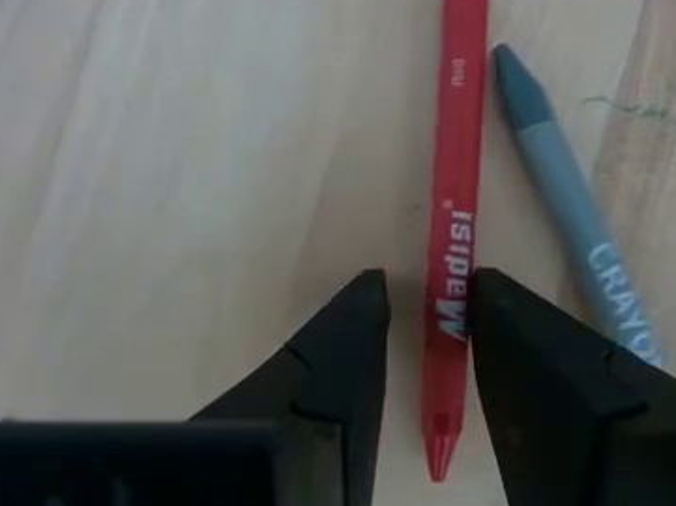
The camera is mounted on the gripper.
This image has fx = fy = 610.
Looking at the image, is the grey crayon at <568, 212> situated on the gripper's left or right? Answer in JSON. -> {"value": "right"}
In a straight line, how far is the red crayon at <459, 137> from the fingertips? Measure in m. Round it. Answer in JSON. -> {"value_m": 0.03}
